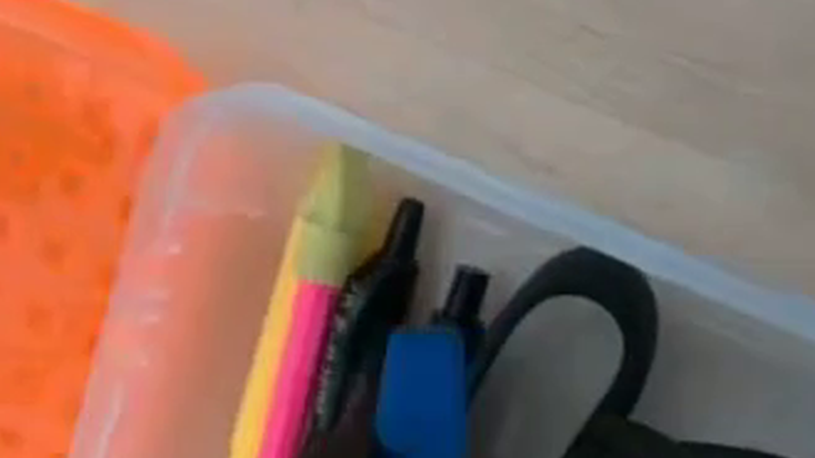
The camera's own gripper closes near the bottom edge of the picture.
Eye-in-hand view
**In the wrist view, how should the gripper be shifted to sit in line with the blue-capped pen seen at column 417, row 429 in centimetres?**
left: 1.0 and up: 0.9

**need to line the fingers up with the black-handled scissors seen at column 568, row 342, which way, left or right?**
right

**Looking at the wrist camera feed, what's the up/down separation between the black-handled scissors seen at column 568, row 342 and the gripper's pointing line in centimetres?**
up: 0.2

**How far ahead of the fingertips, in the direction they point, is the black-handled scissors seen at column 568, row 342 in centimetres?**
3.0

